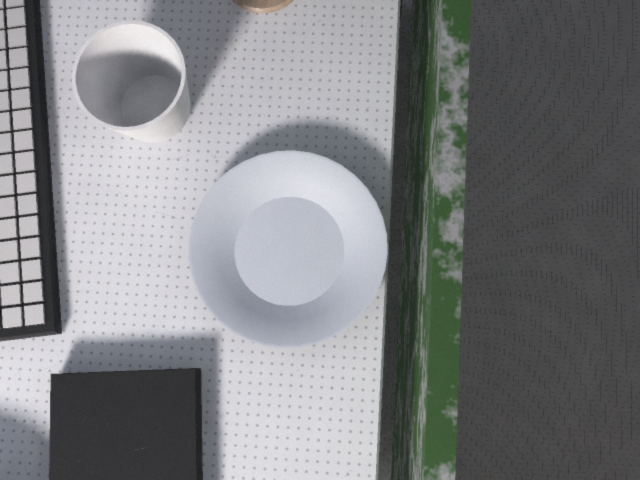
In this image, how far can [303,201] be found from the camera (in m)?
0.735

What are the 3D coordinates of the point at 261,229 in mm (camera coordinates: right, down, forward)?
(-50, -9, 733)

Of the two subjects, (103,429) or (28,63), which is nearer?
(103,429)

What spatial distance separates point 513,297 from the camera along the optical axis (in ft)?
4.589

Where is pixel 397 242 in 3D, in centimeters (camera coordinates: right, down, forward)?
(12.8, 0.4, 142.4)

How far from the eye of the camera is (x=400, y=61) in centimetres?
147.4

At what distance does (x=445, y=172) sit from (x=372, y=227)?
0.138 meters

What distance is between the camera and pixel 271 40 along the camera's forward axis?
76.4 cm

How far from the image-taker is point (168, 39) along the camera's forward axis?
0.681m

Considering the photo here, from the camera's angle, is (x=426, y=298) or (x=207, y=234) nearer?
(x=426, y=298)

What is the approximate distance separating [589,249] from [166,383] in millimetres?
908

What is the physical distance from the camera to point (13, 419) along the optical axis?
724 mm

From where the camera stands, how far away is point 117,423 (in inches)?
27.39

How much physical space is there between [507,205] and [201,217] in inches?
32.01

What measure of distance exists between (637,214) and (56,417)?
40.80 inches

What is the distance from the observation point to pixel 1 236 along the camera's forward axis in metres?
0.733

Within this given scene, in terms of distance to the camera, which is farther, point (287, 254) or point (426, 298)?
point (287, 254)

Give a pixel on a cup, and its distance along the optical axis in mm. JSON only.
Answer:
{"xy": [133, 81], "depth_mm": 760}
